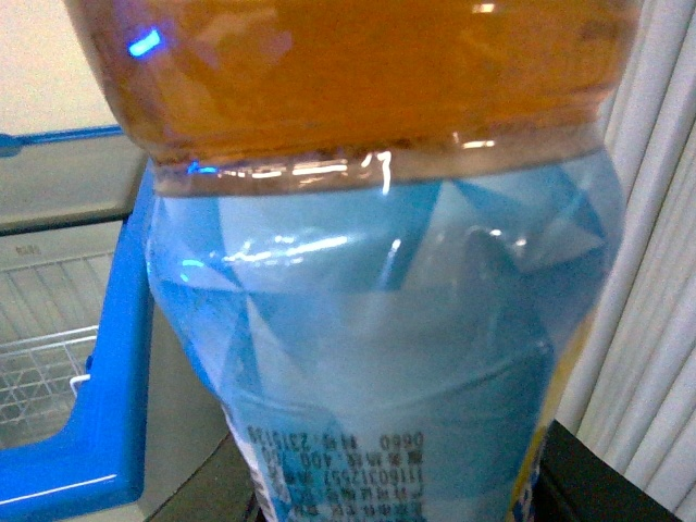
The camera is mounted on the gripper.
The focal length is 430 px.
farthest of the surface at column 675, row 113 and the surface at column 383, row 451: the surface at column 675, row 113
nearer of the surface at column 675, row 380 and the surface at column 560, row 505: the surface at column 560, row 505
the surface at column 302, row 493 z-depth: 6 centimetres
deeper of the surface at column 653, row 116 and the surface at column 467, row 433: the surface at column 653, row 116
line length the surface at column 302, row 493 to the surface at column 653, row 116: 40 centimetres
